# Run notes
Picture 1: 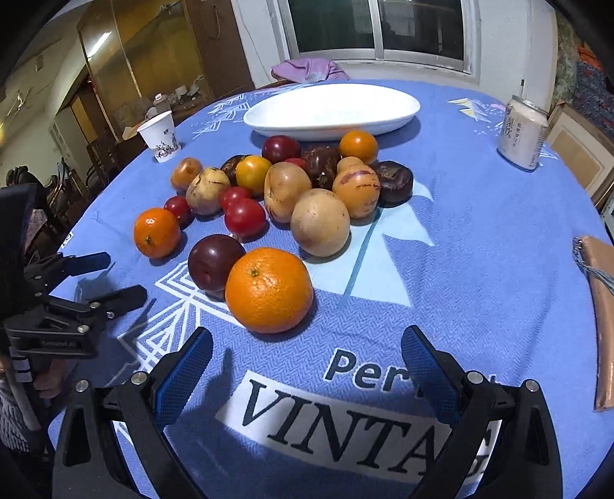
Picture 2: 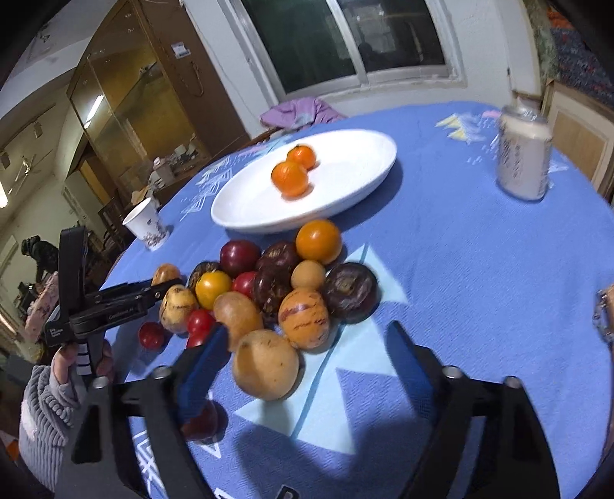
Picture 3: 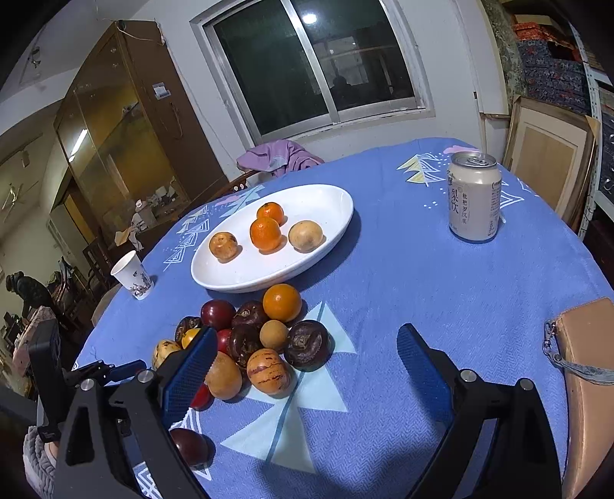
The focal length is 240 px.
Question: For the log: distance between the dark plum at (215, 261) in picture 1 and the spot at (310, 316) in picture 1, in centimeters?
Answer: 6.5 centimetres

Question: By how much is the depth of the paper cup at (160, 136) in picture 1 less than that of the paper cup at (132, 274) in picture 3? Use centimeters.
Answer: 5.1 centimetres

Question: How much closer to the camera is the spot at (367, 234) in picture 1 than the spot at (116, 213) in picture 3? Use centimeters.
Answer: 124.2 centimetres

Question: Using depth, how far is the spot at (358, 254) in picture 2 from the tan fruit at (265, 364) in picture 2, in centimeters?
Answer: 12.1 centimetres

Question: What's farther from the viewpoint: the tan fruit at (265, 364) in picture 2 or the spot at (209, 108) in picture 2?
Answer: The spot at (209, 108) in picture 2

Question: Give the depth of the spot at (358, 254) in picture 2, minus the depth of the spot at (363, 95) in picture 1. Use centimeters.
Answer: -13.7 centimetres

